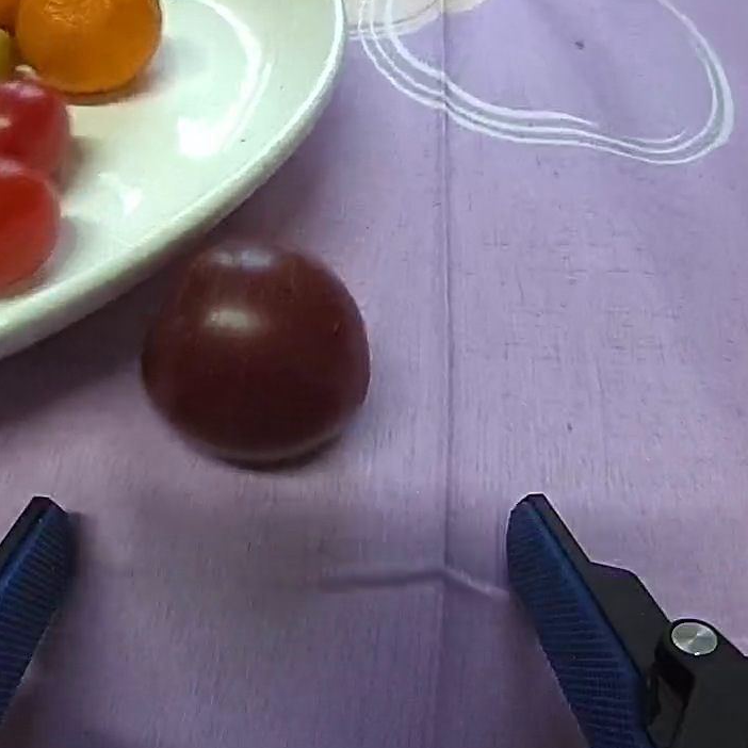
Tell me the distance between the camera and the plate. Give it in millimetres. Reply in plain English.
Looking through the camera, the plate is about 188 millimeters away.
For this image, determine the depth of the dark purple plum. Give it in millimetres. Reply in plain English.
From where the picture was taken, the dark purple plum is about 106 millimeters away.
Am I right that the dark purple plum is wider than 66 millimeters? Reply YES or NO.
NO
